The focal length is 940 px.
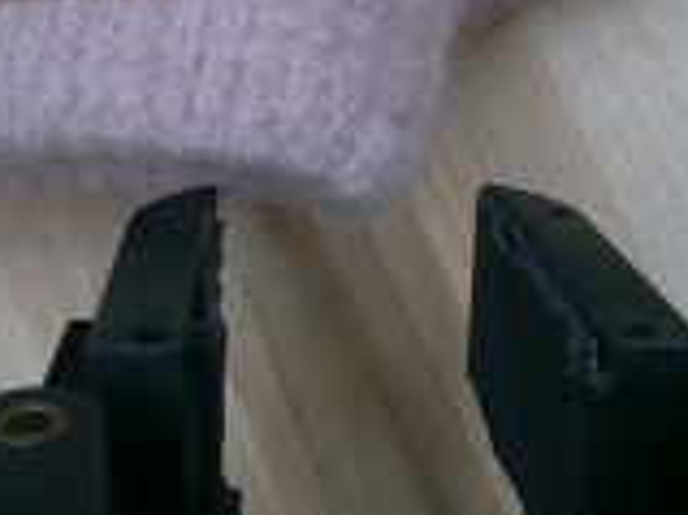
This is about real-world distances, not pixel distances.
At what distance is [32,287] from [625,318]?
0.08 meters

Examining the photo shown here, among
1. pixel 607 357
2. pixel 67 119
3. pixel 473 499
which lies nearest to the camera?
pixel 607 357

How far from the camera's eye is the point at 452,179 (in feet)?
0.40

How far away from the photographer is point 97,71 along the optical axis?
98 millimetres

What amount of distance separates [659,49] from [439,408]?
54 mm

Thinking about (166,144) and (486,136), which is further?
(486,136)

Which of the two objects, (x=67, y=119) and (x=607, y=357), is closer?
(x=607, y=357)

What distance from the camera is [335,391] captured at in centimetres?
12.2

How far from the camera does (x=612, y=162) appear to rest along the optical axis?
122mm

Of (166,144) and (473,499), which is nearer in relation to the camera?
(166,144)

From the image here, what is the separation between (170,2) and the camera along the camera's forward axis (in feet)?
0.32

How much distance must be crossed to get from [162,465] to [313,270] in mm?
50

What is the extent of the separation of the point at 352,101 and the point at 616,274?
34 mm

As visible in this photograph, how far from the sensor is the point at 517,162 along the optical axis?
12.3 cm

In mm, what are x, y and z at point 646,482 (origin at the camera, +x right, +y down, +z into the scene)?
(22, 17, 73)

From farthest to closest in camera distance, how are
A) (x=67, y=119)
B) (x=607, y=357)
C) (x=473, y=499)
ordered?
1. (x=473, y=499)
2. (x=67, y=119)
3. (x=607, y=357)

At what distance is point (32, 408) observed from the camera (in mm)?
72

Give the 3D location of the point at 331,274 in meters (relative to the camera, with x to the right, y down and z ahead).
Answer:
(-0.002, 0.002, 0.122)

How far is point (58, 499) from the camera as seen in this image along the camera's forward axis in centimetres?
6.3

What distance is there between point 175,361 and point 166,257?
13mm

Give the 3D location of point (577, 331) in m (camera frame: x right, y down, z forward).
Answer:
(0.018, 0.005, 0.074)

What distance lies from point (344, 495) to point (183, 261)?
5.0 cm

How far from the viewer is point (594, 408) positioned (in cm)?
7.1
